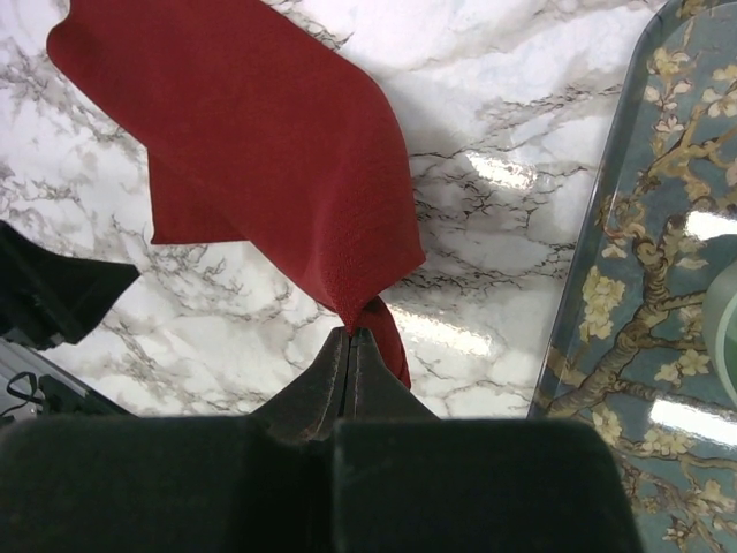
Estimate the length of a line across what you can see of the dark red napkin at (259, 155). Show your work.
Physical size ~ 20.0 cm
Edge pixels: (211, 241), (322, 46)
Size in the image = sqrt((322 - 211)**2 + (241 - 46)**2) = 224 px
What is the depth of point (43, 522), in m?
0.030
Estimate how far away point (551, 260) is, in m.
0.293
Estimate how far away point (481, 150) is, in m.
0.305
